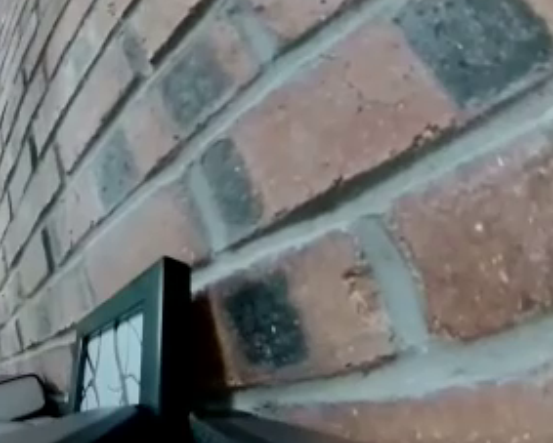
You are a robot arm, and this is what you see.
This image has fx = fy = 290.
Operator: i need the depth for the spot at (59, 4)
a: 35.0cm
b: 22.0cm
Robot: b
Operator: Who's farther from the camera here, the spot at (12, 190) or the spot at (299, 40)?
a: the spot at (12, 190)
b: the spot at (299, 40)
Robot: a
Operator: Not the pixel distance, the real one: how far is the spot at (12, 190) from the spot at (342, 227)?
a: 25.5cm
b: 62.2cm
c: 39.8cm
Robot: c
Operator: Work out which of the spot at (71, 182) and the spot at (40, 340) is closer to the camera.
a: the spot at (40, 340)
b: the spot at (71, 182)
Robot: b
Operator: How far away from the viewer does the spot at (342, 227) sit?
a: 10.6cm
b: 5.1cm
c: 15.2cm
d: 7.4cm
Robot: a
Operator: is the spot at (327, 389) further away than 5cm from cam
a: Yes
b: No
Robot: a
